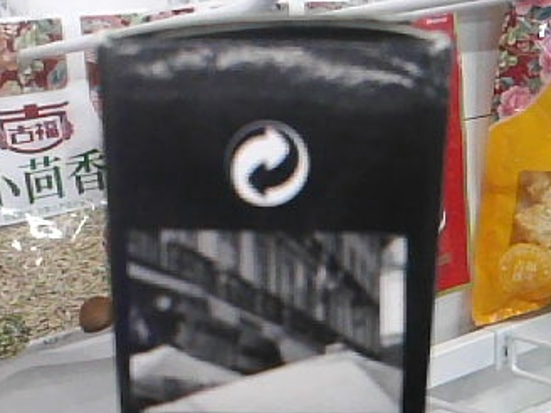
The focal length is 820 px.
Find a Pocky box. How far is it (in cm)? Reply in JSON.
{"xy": [274, 148], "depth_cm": 7.4}
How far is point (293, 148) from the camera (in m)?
0.074
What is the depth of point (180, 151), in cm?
7.3
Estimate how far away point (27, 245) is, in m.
0.432
